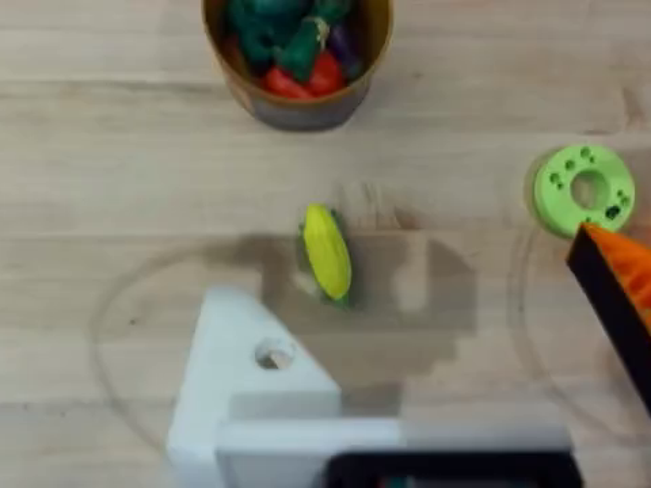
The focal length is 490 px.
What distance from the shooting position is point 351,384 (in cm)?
42.8

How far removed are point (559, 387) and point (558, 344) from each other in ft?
0.123

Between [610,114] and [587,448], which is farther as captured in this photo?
[610,114]

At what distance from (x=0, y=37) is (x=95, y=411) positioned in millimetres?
371

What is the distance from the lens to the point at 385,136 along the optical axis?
49.2cm

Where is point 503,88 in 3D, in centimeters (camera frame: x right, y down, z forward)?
(18.7, -16.3, 51.5)

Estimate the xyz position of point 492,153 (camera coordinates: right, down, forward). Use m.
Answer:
(0.169, -0.091, 0.495)

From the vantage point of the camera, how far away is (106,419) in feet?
1.336

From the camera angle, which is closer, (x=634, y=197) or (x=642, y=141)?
(x=634, y=197)

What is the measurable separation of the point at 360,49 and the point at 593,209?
0.875ft

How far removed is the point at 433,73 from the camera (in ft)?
1.686

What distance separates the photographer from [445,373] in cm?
43.6

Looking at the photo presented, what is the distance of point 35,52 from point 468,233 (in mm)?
455

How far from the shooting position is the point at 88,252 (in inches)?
17.39

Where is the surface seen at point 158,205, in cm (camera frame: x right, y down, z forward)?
(-15.3, -3.5, 45.7)

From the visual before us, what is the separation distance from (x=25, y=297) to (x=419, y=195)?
0.364m

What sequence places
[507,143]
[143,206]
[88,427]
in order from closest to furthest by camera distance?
[88,427], [143,206], [507,143]

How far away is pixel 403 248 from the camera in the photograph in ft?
1.519

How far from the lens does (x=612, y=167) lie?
0.461m

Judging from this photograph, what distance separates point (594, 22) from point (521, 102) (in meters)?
0.142

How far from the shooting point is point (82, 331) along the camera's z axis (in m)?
0.424

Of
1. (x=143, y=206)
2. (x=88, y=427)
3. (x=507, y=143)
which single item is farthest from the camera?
(x=507, y=143)

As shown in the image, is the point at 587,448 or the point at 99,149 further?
the point at 99,149
